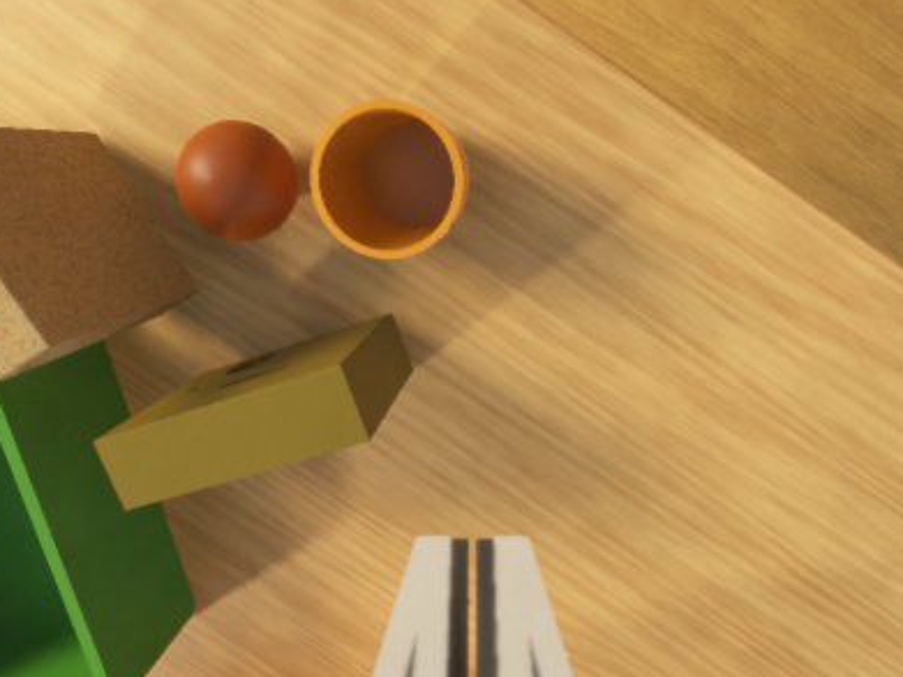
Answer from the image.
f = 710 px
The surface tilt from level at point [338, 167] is 87°.
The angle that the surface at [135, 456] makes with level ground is 0°.
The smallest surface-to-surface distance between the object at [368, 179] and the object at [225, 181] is 0.016 m.
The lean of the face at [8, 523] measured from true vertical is 90°.
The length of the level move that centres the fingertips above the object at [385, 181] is 0.063 m.
